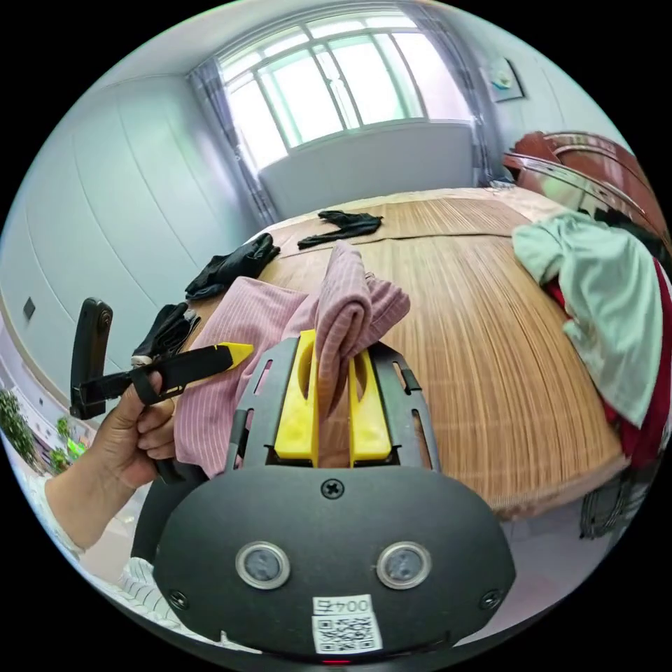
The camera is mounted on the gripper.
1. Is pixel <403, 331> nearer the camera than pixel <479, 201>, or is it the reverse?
Pixel <403, 331>
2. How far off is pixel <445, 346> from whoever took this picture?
0.38 m
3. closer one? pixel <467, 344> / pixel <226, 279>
Pixel <467, 344>
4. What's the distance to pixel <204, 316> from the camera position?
0.85 m
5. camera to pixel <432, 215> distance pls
0.88 m
